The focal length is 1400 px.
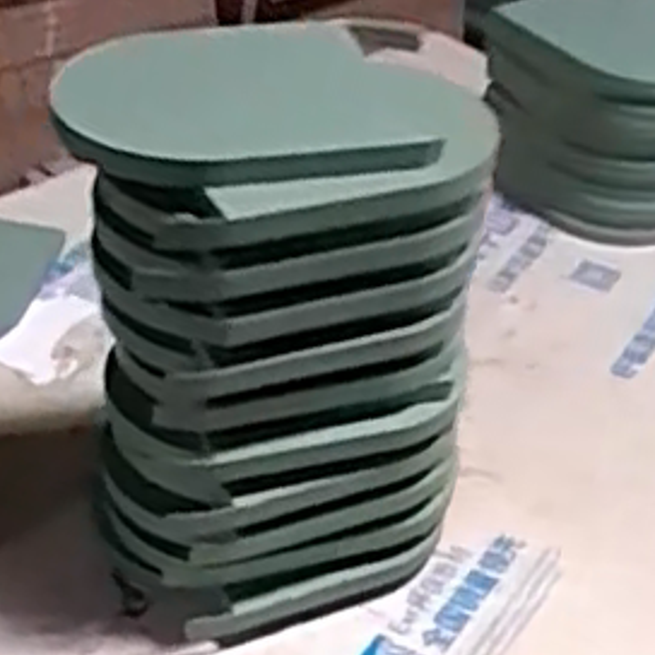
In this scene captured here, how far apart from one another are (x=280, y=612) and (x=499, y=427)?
23.6cm

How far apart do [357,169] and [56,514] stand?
30.9 cm

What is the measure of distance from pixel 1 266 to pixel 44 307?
0.148 ft

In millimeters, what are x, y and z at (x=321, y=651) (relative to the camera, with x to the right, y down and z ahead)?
(-3, 187, 794)

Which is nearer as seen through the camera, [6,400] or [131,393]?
[131,393]

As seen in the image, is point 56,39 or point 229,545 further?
point 56,39

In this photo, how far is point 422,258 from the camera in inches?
27.80

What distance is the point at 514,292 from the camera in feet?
3.433

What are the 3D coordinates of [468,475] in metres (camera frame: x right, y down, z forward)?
(0.092, 0.097, 0.915)

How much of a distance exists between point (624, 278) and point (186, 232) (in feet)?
1.711

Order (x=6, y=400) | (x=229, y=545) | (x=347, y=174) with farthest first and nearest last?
(x=6, y=400)
(x=229, y=545)
(x=347, y=174)

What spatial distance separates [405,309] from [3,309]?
1.212 ft

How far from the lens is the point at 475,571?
0.853m

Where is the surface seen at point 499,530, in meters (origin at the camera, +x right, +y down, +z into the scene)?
(0.109, 0.128, 0.880)

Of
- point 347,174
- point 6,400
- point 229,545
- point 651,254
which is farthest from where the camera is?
point 651,254

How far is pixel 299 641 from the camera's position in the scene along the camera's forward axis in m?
0.795

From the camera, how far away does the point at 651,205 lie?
3.627ft

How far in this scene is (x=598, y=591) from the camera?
2.830 feet

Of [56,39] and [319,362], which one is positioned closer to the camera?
[319,362]

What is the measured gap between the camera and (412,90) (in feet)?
2.369

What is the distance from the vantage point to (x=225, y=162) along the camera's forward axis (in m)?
0.661

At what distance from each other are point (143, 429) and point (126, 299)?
0.258 ft

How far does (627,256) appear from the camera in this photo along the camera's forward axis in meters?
1.109
